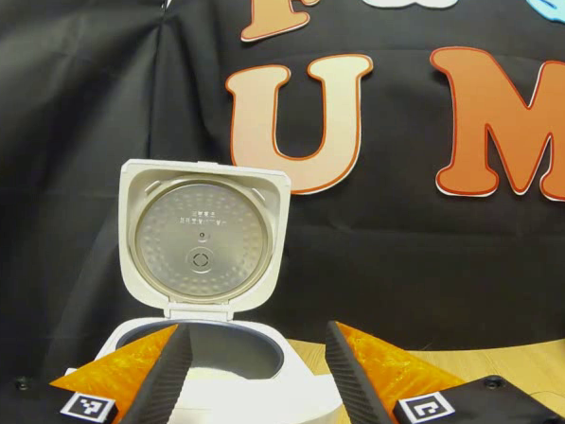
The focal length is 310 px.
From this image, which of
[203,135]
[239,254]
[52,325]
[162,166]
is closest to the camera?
[162,166]

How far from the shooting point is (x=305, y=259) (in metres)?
0.611

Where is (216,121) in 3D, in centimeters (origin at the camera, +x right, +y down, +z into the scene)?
(-17.4, -27.3, 75.8)

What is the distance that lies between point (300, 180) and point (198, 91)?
48.2cm

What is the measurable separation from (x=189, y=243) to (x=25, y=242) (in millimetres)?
446

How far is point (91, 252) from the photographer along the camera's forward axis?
65.7 centimetres

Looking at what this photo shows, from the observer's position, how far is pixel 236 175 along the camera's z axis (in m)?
0.417

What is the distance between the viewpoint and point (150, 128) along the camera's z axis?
0.824m

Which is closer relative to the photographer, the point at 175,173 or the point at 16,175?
the point at 175,173

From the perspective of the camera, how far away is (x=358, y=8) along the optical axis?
538mm

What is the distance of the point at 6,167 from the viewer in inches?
17.43

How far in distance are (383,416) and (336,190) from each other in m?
0.512

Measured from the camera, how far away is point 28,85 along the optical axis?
0.460 metres

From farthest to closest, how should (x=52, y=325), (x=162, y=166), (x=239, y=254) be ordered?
(x=52, y=325) > (x=239, y=254) > (x=162, y=166)

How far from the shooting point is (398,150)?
0.512m

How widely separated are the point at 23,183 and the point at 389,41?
86.7cm

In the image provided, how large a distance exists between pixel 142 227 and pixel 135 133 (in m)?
0.521

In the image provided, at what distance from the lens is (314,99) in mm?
580

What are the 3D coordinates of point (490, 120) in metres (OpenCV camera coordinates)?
(0.382, -0.180, 0.431)

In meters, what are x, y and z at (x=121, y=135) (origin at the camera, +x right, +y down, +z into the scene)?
(-0.450, -0.242, 0.739)

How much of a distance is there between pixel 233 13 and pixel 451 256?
0.915 metres

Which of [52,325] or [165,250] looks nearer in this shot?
[165,250]

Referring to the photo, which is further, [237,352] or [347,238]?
[347,238]
